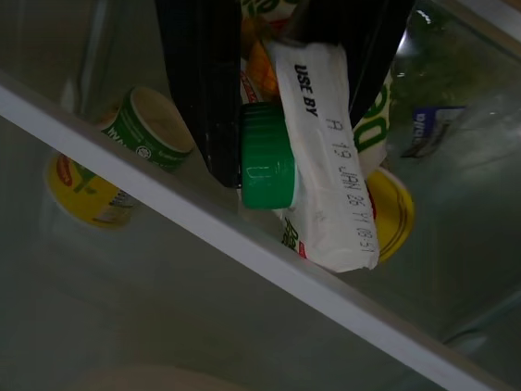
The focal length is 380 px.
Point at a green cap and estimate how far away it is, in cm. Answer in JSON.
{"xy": [267, 157], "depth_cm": 8.3}
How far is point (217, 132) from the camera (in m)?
0.081
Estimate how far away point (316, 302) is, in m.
0.111
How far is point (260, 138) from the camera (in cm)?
8.3
